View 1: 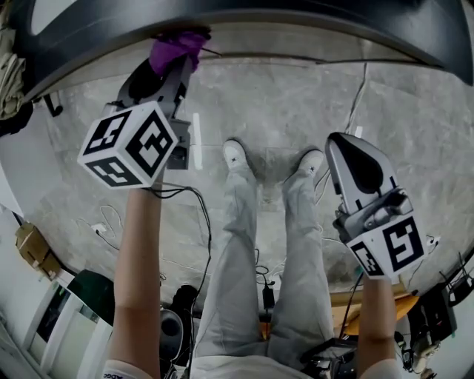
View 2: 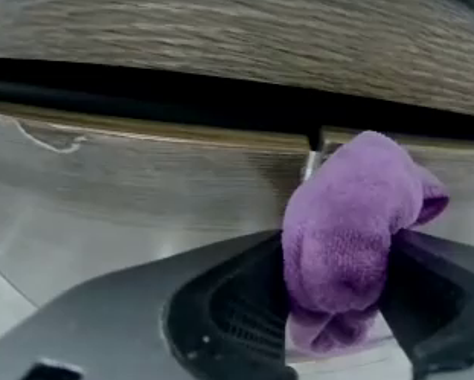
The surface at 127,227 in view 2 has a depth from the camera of 145 mm.
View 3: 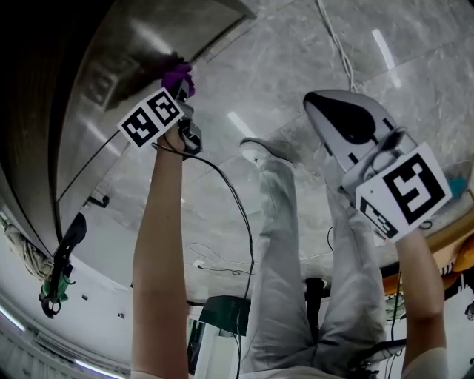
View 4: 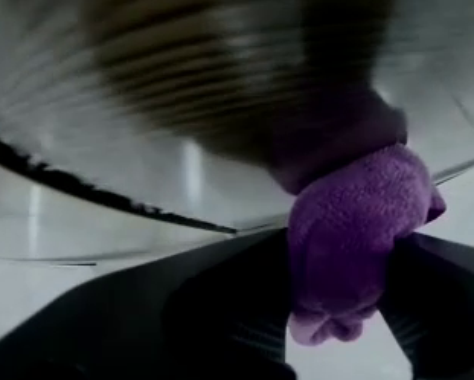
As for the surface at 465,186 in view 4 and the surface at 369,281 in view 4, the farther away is the surface at 465,186 in view 4.
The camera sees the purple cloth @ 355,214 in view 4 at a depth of 72 mm.
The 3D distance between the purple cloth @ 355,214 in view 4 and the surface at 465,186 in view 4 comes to 538 mm.
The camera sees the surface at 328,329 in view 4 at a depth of 99 mm.
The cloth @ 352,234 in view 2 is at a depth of 68 mm.
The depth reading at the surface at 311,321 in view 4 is 95 mm.
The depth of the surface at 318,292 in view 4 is 84 mm.
